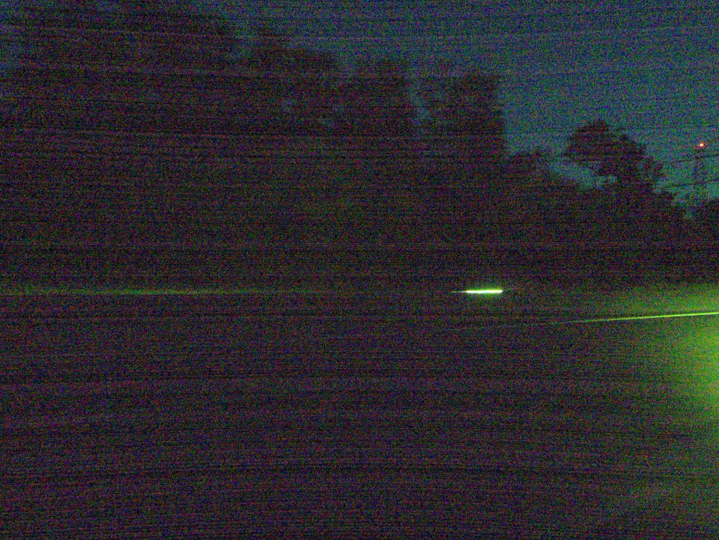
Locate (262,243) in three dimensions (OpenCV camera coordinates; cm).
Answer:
(-735, -190, 3359)

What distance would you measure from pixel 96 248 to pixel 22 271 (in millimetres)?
4144

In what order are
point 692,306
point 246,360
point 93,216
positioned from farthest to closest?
point 93,216
point 692,306
point 246,360

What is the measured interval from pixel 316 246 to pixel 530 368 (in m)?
30.3

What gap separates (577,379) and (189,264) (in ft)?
95.0

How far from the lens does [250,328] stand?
9927 mm

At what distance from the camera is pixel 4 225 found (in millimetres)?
27474

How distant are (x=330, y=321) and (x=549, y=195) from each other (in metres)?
42.4

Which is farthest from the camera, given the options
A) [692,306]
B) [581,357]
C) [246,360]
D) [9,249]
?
[9,249]

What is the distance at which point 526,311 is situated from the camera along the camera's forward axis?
14674mm

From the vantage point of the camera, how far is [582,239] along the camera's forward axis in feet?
158

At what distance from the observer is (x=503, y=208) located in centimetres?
4357

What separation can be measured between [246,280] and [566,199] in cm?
3641

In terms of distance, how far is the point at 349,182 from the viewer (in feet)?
117

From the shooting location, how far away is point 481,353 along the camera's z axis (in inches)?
323

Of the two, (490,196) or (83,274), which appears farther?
(490,196)

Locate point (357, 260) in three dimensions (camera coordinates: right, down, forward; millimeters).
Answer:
(-208, -735, 37772)

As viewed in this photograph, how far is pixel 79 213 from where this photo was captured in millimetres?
29529

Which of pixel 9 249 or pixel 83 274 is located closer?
pixel 9 249

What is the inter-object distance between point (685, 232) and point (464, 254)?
130 ft

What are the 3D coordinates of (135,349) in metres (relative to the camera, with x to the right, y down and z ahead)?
(-4.01, 1.37, 7.91)

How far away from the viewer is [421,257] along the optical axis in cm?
3964

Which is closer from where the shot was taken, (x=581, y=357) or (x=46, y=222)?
(x=581, y=357)
